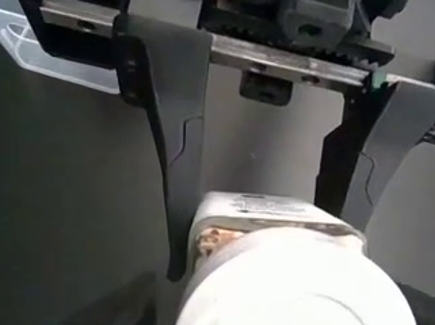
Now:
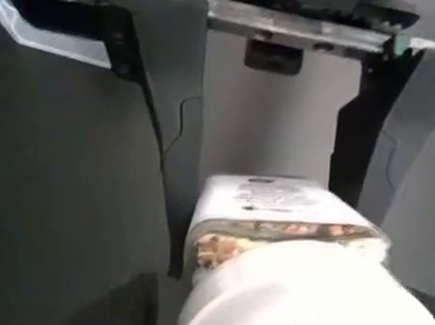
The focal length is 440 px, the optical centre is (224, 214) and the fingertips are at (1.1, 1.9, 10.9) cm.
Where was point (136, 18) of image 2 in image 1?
[148, 48]
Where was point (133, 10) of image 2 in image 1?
[146, 40]
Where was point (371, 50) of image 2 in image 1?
[353, 84]
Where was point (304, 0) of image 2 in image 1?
[294, 38]
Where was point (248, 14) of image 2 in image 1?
[245, 49]
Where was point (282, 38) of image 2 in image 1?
[274, 71]
